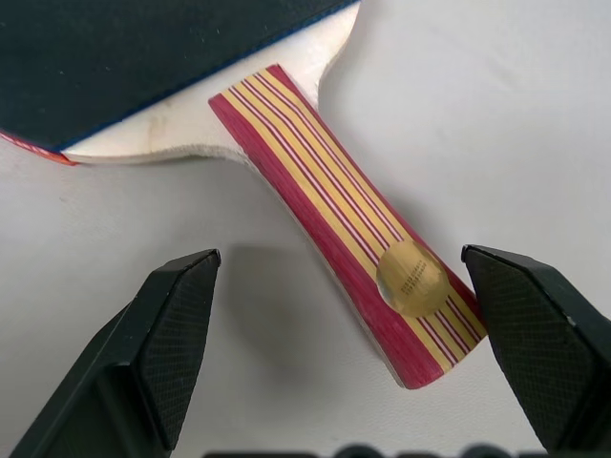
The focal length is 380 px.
Prompt: How far is the paddle at column 315, row 204 from me, looking through this camera? Reply in plain English.
Response: The estimated depth of the paddle at column 315, row 204 from the camera is 100 millimeters.

Prompt: Which is at less depth: the surface at column 157, row 425 or the surface at column 49, row 166? Reply in plain English.
Response: Checking the surface at column 157, row 425 against the surface at column 49, row 166, the one with less depth is the surface at column 157, row 425.

Prompt: Looking at this photo, would you say the surface at column 486, row 71 is nearer to the camera than the surface at column 210, row 86? True or false?
Response: False.

Prompt: What's the camera's distance to the surface at column 329, row 382? Reply in plain English.
Response: In this image, the depth of the surface at column 329, row 382 is roughly 112 millimeters.

Prompt: Based on this photo, what's the distance between the surface at column 360, row 178 and the paddle at column 315, row 204? Reply in plain English.
Response: Measured in 3D, the distance from the surface at column 360, row 178 to the paddle at column 315, row 204 is 15 millimeters.

Prompt: Is distance camera to the surface at column 376, row 335 smaller than 40 millimeters? True or false?
Response: False.

Prompt: How far off is the surface at column 360, row 178 from whoever took this picture? Reply in plain English.
Response: From the viewpoint of this photo, the surface at column 360, row 178 is 103 millimeters away.

